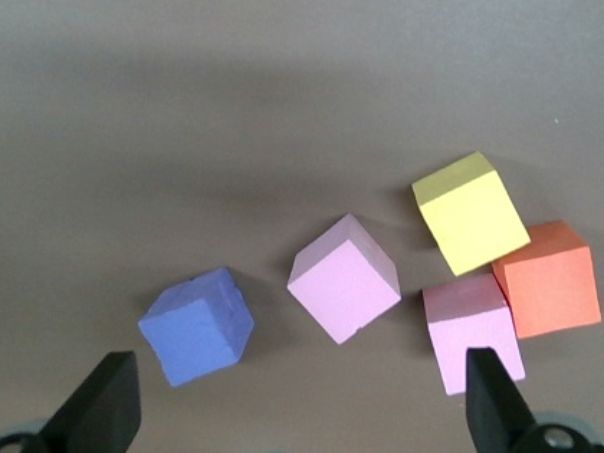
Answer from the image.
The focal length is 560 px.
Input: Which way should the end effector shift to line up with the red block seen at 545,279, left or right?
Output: right
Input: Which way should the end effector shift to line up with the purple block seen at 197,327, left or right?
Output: left
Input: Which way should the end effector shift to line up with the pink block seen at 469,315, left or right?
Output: right
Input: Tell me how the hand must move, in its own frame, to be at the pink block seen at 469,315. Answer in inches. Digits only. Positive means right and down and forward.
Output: (4.2, 3.3, 9.0)
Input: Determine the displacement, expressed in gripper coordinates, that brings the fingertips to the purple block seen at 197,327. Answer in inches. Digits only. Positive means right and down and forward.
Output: (-3.6, 3.9, 9.5)
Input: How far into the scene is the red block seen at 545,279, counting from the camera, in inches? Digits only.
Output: 15.5
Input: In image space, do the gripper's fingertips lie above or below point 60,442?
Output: above
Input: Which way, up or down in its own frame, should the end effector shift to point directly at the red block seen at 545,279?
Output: down
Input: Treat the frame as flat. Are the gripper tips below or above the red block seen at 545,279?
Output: below
